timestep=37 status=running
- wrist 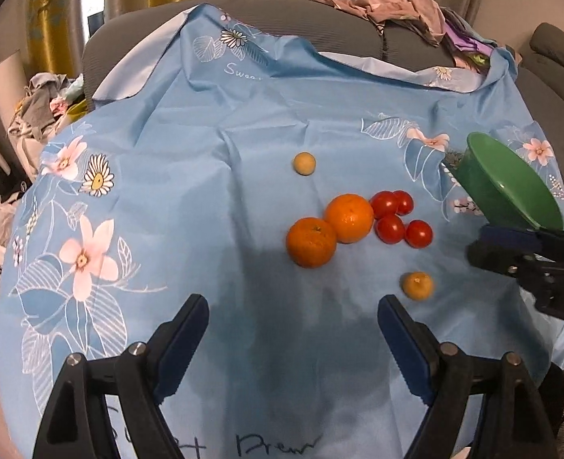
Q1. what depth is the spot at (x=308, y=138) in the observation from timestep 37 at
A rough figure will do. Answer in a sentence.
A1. I'd estimate 12 inches.

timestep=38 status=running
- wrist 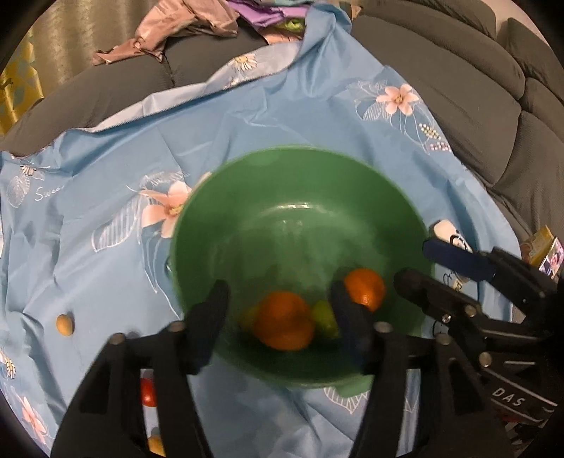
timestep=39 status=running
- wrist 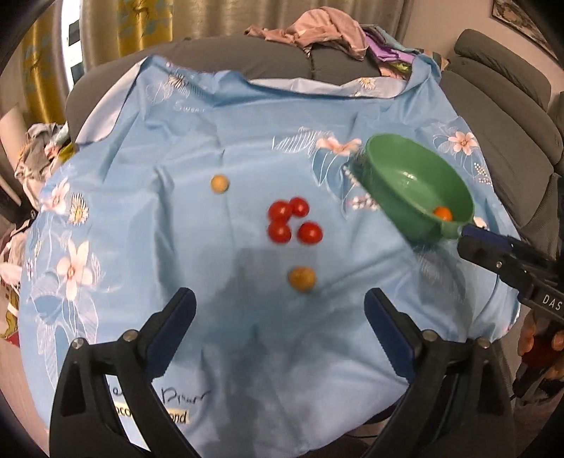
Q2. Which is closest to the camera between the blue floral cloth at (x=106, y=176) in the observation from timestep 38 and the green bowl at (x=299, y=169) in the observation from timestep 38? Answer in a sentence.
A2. The green bowl is closer.

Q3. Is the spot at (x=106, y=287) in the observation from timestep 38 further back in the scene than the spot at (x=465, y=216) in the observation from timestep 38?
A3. nope

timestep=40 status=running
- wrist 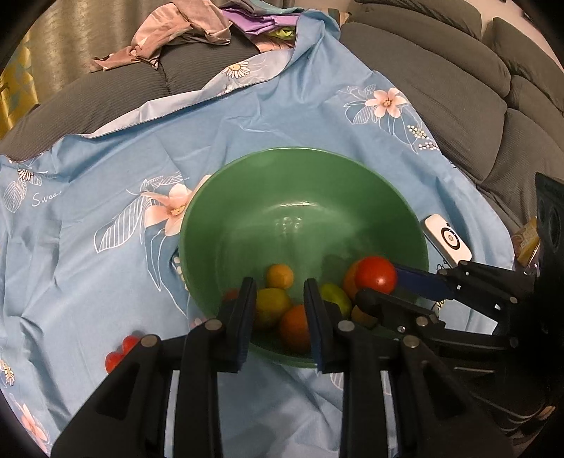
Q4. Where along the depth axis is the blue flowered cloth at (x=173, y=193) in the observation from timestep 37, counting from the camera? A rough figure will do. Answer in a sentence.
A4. It's roughly 9 inches from the lens.

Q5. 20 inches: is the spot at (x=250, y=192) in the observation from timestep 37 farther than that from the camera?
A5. nope

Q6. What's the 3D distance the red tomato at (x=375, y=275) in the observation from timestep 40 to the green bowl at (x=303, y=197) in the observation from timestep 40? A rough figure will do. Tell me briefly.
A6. 6 inches

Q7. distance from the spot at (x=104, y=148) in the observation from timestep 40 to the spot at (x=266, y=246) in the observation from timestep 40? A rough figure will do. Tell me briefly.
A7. Straight line: 17 inches.

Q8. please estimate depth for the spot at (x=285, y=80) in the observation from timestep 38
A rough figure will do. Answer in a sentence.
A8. That's 17 inches.

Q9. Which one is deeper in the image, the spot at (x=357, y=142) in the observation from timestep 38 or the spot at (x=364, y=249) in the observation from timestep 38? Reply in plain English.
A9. Looks like the spot at (x=357, y=142) in the observation from timestep 38.

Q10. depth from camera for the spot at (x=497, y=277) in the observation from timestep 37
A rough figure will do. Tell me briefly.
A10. About 7 inches.

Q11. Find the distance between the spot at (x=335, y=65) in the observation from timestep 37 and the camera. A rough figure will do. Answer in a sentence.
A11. It's roughly 19 inches from the lens.

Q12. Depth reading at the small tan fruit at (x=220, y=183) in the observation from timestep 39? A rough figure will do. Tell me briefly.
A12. Estimated at 11 inches.

